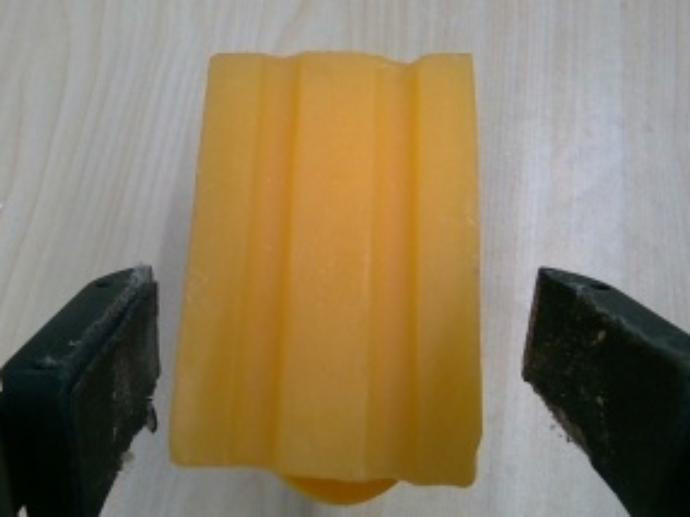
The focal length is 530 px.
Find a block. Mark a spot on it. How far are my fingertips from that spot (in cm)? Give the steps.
Where the fingertips would meet: at (341, 300), depth ~ 11.4 cm
Block: at (334, 266), depth ~ 12.4 cm
Forward = object depth - fingertip depth = 12.4 - 11.4 = 1.0 cm
Right of the fingertips ~ -0.1 cm
Down from the fingertips ~ -0.7 cm
Distance = sqrt(forward**2 + right**2 + down**2) = sqrt(1.0**2 + (-0.1)**2 + (-0.7)**2) = 1.2 cm
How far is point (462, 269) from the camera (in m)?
0.12
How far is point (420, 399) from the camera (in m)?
0.12
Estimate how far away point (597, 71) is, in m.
0.22
